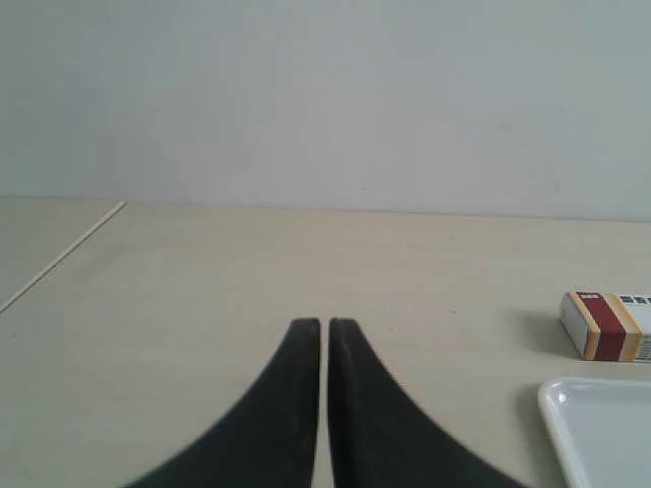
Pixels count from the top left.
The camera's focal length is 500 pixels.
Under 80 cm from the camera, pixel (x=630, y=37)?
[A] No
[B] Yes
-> B
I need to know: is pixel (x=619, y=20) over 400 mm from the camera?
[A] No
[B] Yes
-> B
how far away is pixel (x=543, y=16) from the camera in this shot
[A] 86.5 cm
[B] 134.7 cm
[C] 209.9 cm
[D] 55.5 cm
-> D
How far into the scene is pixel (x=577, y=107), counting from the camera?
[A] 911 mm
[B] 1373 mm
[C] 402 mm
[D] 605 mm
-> D
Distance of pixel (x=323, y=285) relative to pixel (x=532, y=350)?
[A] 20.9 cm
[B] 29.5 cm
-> A
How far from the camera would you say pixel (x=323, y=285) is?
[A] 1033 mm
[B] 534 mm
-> B
